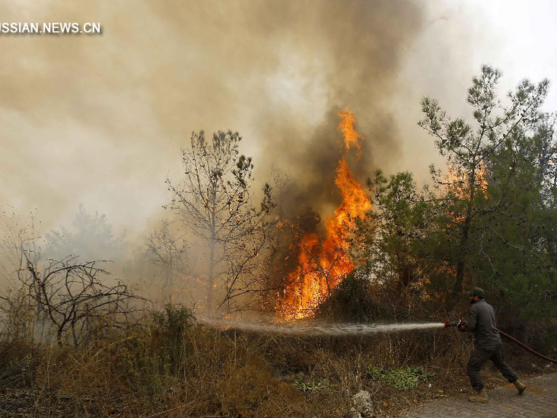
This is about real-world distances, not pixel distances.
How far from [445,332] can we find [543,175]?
19.4ft

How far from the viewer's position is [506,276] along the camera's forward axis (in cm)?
897

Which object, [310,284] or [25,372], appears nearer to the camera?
[25,372]

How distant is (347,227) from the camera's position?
39.0 ft

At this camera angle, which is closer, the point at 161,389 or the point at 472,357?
the point at 161,389

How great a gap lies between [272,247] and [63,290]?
814 cm

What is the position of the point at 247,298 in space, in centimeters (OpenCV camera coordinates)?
(-127, 368, 1565)

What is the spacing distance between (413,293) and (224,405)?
21.8 ft

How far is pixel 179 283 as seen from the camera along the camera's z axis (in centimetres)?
1546

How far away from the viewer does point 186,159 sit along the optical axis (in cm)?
1425

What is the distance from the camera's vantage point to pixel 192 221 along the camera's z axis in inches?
564

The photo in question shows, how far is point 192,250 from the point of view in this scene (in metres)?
15.8

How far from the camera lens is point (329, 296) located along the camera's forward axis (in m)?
11.1

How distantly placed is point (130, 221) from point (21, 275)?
18191 mm

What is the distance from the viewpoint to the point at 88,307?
7341 mm

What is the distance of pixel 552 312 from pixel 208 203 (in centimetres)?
1063

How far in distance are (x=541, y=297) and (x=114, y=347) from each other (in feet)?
30.6

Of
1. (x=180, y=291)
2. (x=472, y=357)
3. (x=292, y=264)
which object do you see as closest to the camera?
(x=472, y=357)

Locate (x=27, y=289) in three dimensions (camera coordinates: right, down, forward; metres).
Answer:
(-4.90, 1.57, 7.36)

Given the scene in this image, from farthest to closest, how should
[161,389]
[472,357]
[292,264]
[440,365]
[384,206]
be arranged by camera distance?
[292,264], [384,206], [440,365], [472,357], [161,389]

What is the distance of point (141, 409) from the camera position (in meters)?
5.34

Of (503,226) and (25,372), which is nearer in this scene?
(25,372)

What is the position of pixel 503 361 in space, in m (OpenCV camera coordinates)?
(4.14, 2.80, 7.12)
